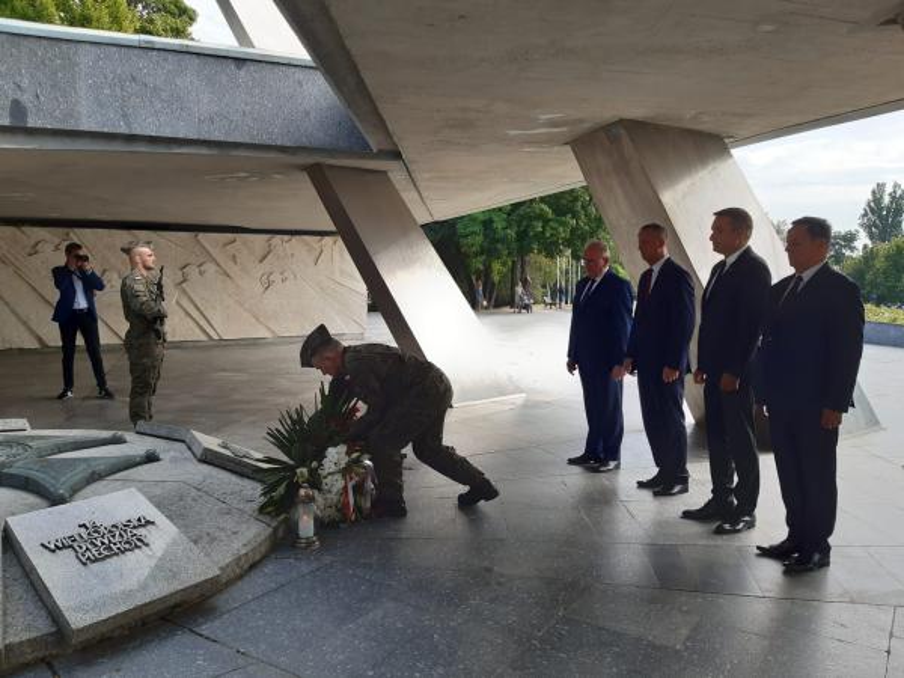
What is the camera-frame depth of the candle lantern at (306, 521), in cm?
413.7
